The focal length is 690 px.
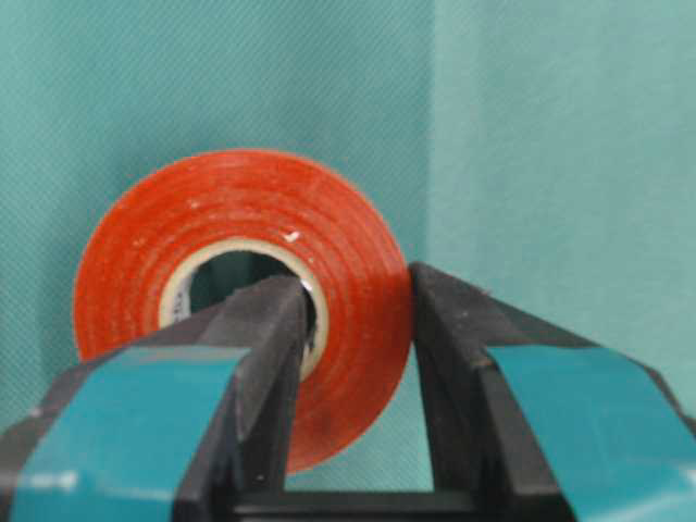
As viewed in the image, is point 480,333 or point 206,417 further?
point 480,333

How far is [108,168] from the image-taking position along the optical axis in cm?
16.4

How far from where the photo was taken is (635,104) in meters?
0.174

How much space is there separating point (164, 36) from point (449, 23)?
68 millimetres

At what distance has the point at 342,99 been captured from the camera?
0.168 m

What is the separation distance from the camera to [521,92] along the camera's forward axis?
171 millimetres

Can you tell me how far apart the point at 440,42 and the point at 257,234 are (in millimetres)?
72

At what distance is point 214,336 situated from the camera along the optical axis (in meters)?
0.102

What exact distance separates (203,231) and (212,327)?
1.22 inches

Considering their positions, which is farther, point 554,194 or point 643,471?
point 554,194

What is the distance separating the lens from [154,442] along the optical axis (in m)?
0.072

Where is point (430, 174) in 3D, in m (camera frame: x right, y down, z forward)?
(0.023, -0.020, 0.172)

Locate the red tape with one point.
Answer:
[365, 273]

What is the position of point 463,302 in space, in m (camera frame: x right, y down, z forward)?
(0.023, 0.008, 0.125)

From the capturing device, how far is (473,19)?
16.8 cm

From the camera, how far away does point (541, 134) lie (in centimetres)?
17.3

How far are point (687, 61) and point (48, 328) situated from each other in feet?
0.566

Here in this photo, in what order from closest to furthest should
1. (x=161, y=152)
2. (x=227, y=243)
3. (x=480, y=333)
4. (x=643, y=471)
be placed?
(x=643, y=471)
(x=480, y=333)
(x=227, y=243)
(x=161, y=152)
